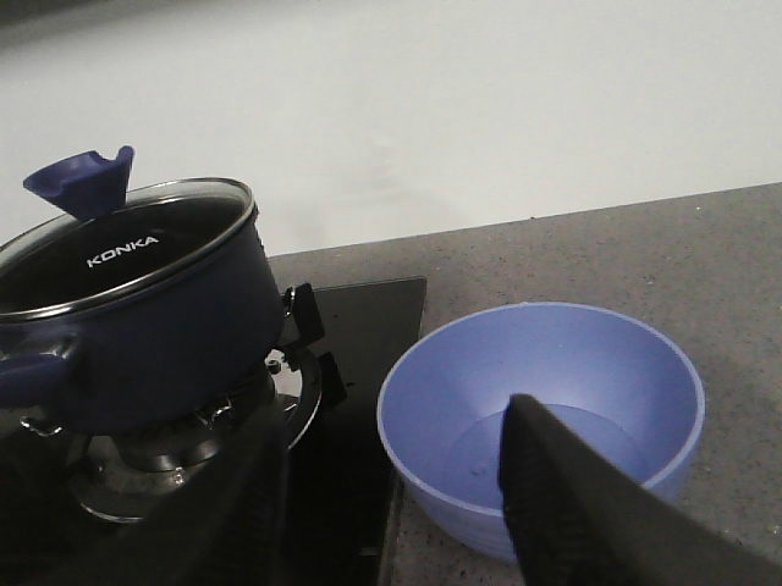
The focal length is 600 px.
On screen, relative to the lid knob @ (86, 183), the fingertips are lower.
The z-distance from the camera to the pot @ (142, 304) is 0.303m.
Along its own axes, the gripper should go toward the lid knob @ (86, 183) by 0.176m left and 0.001m up.
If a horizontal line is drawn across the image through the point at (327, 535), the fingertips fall above it.
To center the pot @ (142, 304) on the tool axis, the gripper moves 0.126m left and 0.047m down.
